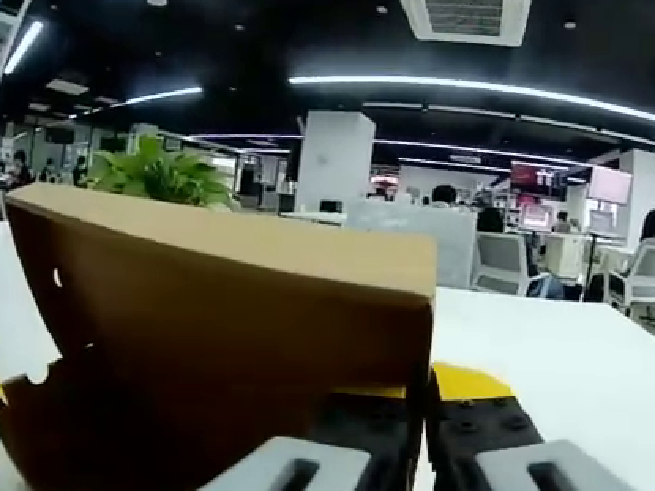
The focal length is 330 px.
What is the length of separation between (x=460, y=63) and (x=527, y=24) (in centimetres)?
104.4

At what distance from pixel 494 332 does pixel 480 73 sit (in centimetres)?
341.8

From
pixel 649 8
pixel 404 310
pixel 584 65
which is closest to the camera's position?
pixel 404 310

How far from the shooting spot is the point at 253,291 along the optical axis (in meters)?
0.10

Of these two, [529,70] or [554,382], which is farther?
[529,70]

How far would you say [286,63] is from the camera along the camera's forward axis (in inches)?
143.26

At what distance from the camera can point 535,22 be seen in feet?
6.07

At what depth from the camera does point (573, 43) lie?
1898 millimetres

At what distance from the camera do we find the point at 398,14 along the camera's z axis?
229.7cm

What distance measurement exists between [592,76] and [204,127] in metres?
5.84

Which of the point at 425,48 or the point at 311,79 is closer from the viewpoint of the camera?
the point at 425,48

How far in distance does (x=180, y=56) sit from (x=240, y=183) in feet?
8.12

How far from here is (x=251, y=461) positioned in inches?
2.32

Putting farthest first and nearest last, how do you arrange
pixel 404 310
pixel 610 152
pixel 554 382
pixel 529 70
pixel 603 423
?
1. pixel 610 152
2. pixel 529 70
3. pixel 554 382
4. pixel 603 423
5. pixel 404 310

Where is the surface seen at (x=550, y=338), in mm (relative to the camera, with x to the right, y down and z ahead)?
(447, 210, 560)

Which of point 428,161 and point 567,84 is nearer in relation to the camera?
point 567,84

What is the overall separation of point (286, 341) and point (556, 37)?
10.489ft

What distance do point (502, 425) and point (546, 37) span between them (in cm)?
320.3

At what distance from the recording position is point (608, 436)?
239 mm

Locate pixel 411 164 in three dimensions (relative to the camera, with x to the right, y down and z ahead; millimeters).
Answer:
(1176, -1148, 4525)

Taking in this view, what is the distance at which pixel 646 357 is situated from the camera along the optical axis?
396 mm

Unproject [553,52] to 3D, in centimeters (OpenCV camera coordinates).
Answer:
(201.4, -180.8, 217.3)

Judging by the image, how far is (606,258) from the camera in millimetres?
2673
